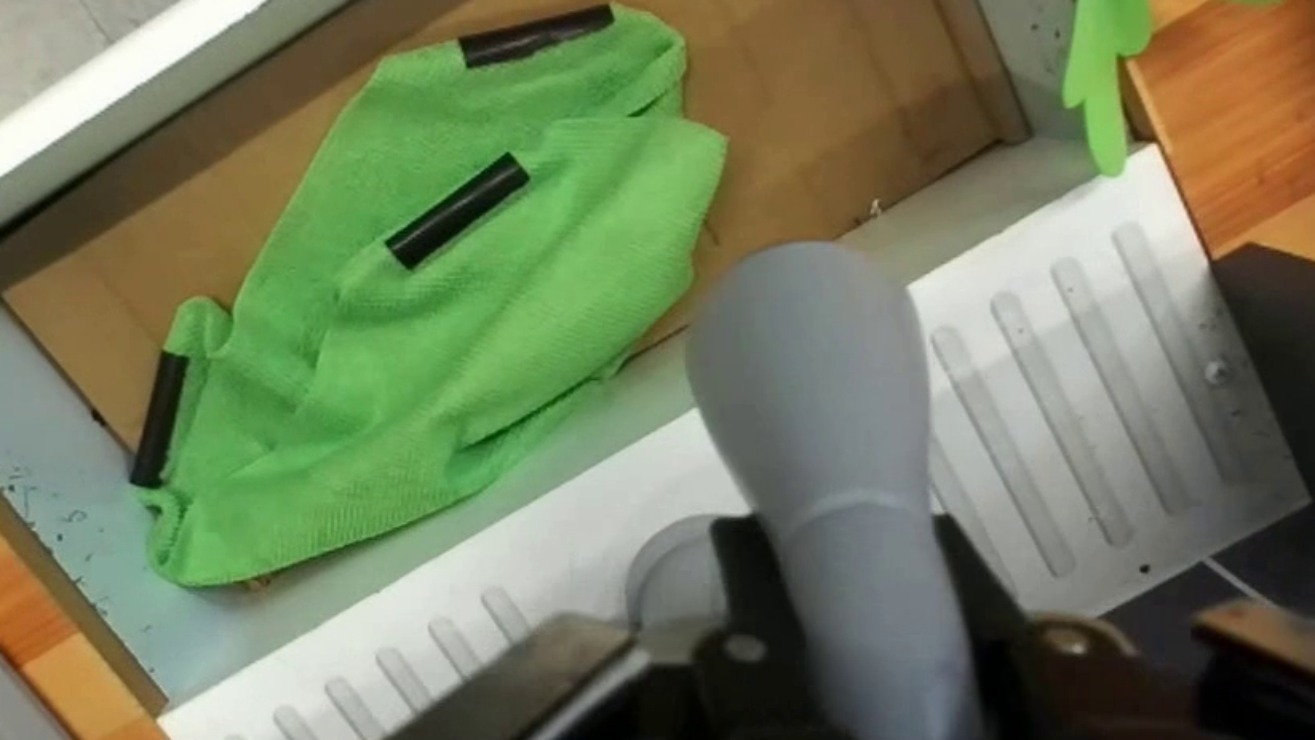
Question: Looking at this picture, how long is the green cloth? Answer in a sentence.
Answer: The physical length of the green cloth comes to roughly 0.233 m.

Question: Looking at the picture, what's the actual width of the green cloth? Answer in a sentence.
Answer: A grasp on the green cloth requires a jaw opening of about 0.111 m.

